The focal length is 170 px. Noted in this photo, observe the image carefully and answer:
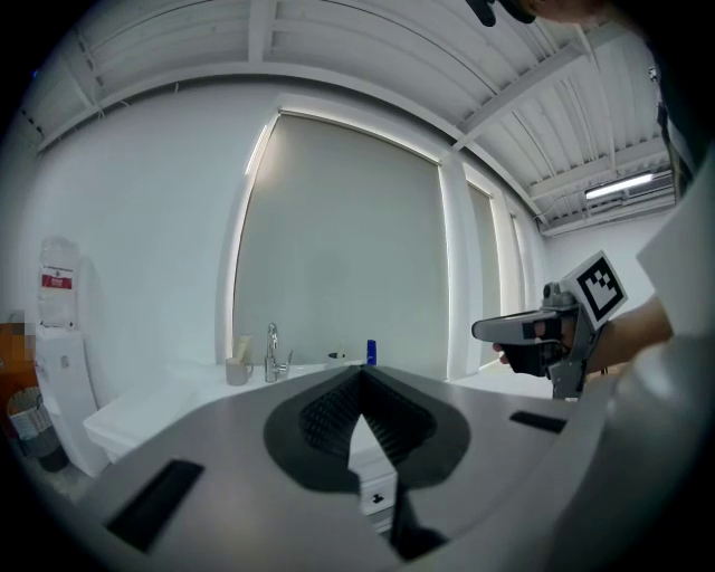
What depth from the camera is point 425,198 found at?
4.200ft

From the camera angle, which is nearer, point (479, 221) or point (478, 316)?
point (478, 316)

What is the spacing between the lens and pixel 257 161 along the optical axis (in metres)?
0.783

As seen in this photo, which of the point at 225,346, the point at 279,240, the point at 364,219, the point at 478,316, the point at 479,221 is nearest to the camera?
the point at 225,346

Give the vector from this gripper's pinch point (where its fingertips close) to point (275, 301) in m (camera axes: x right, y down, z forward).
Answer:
(-0.426, 0.021, 0.677)

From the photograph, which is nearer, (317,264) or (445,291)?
(317,264)

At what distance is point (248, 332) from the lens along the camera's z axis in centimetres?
71.9

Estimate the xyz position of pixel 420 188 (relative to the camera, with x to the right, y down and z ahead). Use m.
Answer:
(0.525, -0.841, 1.275)

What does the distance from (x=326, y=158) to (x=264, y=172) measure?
16.80 inches

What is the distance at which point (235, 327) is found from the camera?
696mm

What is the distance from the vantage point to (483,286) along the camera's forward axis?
1.450 meters

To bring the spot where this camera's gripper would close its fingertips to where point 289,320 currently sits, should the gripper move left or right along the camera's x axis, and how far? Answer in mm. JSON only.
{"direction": "left", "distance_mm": 357}

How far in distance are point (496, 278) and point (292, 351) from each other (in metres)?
2.095

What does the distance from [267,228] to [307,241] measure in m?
0.228

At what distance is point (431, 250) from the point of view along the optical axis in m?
1.234

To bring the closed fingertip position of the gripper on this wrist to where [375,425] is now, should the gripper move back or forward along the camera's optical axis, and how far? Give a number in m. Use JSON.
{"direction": "back", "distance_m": 0.025}

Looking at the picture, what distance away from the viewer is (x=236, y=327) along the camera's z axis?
0.698 metres

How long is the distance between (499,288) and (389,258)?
60.94 inches

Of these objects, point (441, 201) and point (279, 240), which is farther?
point (441, 201)

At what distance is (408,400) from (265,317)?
0.852 meters

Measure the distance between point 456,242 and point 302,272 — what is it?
1209 millimetres

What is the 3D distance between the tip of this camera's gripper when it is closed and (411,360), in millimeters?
1111

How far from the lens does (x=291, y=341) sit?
0.795 m

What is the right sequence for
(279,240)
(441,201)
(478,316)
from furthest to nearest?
(441,201) > (478,316) > (279,240)

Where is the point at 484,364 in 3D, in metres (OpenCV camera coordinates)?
(1.187, 0.748, 1.296)

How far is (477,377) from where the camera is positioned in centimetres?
101.6

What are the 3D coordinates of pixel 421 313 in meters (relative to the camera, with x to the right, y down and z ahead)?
(0.439, 0.191, 1.133)
